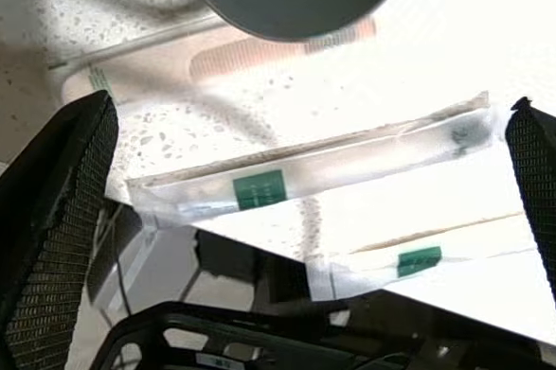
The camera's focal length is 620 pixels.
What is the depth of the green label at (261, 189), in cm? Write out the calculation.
Real size ≈ 2.8 cm
Edge pixels: (236, 196), (284, 184)
Size in pixels = √((284 - 236)² + (196 - 184)²) = 49 px
Depth = focal length · real size / size in pixels = 620 · 2.8 / 49 = 35.4 cm
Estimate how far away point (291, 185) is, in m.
0.355
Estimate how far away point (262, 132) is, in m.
0.352
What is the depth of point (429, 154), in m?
0.358
